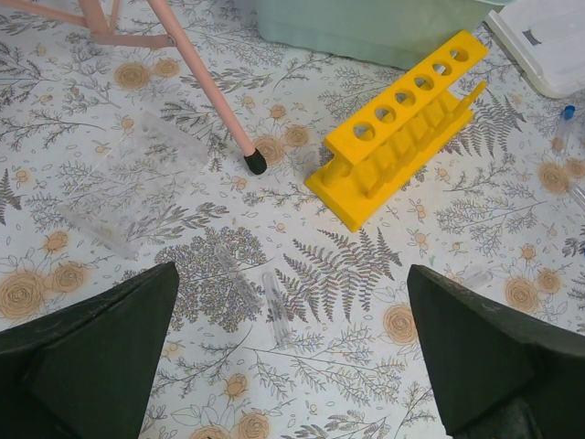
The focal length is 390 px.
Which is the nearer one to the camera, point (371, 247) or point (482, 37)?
point (371, 247)

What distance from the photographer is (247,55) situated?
494 millimetres

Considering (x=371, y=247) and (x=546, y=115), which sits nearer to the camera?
(x=371, y=247)

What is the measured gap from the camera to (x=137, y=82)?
45.7 cm

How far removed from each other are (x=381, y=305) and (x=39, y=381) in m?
0.362

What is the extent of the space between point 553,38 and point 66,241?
708 millimetres

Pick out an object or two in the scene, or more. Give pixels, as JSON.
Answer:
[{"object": "yellow rack", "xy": [401, 137]}]

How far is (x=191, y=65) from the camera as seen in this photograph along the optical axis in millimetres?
348

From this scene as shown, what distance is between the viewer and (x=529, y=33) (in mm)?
580

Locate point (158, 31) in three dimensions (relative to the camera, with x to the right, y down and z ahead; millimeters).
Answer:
(-165, -232, 488)

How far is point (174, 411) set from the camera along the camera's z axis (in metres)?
0.339

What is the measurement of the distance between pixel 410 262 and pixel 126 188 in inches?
12.20

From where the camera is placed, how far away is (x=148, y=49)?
47.6 cm

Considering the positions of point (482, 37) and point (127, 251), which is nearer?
point (127, 251)

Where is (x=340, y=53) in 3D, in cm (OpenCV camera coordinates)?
(6.2, -21.3, 50.5)

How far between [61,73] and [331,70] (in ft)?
1.045

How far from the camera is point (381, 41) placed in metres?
0.472

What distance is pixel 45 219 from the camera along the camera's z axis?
384mm
